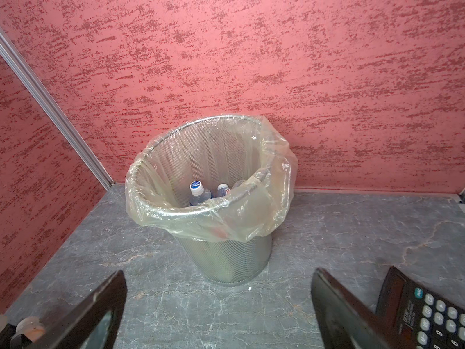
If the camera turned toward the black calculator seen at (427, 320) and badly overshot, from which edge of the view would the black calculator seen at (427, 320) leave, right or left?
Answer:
left
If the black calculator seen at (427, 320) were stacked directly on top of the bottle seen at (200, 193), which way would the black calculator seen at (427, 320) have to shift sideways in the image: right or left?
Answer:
left
